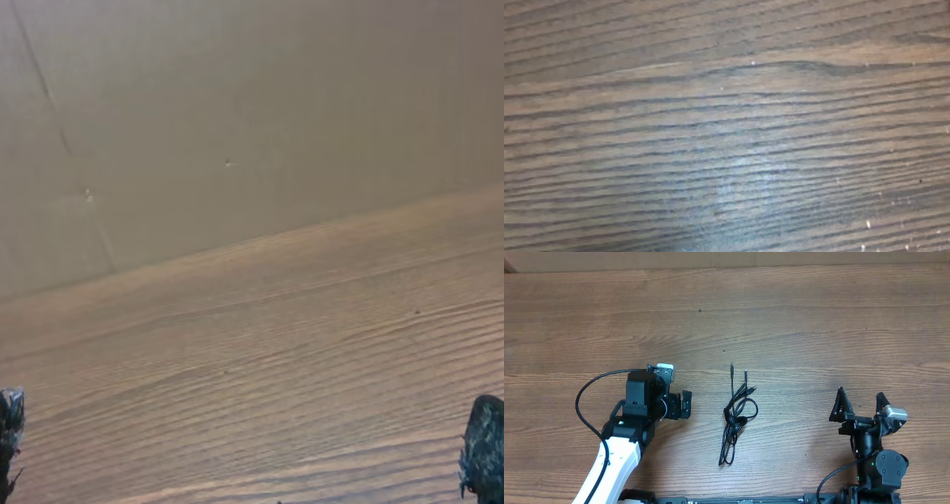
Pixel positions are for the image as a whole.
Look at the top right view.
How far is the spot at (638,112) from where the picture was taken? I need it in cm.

About 19.1 cm

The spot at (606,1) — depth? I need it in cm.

About 20.5 cm

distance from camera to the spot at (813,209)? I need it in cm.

About 19.0 cm

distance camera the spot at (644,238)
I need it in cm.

About 17.6 cm

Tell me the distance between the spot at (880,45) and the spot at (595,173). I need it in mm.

About 146 mm

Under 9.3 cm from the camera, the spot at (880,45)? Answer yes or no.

No

